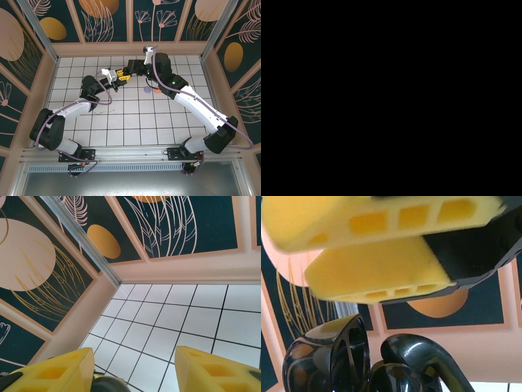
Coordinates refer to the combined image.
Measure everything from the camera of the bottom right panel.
depth of the spot at pixel 420,279 relative to the black earbud at 419,354, how much more

Approx. 5.2 centimeters

Work out whether the spot at pixel 484,205 or the spot at pixel 347,295 is the more distant one.

The spot at pixel 347,295

How far from the camera would you say the spot at pixel 438,332 is?

Approx. 77.0 centimeters

does the spot at pixel 485,254 sit further than 20 centimeters away from the lens
Write 1 for yes and 0 for no.

0

